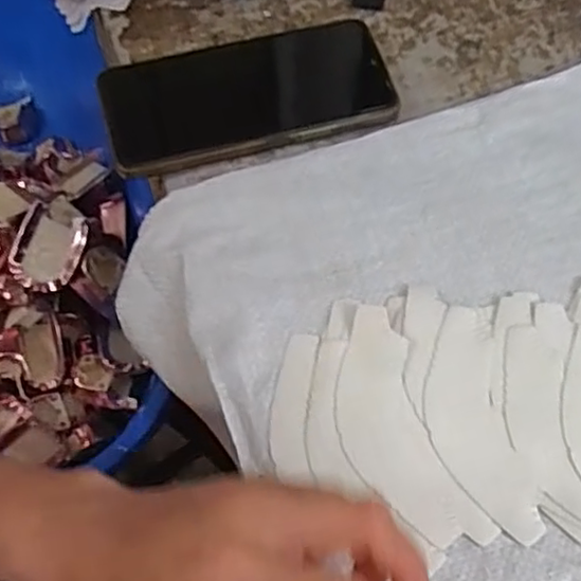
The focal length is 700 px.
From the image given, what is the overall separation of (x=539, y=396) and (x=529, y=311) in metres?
0.05

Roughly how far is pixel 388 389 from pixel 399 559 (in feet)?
0.36

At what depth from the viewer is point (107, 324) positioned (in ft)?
1.68

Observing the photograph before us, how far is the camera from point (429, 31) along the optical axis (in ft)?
1.50

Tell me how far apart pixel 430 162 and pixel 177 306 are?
16.1 centimetres

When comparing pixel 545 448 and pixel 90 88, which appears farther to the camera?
pixel 90 88

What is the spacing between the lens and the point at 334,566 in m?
0.22

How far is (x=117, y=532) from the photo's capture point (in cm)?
23.8

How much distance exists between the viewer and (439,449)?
0.31m

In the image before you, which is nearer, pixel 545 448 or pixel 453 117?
pixel 545 448

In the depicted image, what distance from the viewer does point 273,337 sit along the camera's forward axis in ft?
1.15

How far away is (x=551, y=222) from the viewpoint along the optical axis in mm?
377

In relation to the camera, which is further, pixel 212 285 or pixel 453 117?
pixel 453 117

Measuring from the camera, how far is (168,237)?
1.265ft

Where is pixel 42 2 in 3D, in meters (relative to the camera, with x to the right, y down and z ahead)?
(-0.228, -0.262, 0.714)

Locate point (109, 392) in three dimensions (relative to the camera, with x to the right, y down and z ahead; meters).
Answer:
(-0.129, 0.076, 0.510)

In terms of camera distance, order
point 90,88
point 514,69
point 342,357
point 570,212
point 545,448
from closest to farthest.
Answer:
point 545,448, point 342,357, point 570,212, point 514,69, point 90,88

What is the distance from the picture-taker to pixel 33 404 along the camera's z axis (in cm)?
51.8

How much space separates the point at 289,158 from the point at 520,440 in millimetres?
197

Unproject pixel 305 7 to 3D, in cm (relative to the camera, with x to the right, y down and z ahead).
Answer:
(1.2, -17.5, 47.3)

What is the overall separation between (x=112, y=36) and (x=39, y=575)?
1.131 ft

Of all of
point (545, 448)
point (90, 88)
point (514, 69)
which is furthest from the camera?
point (90, 88)

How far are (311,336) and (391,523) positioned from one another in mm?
134
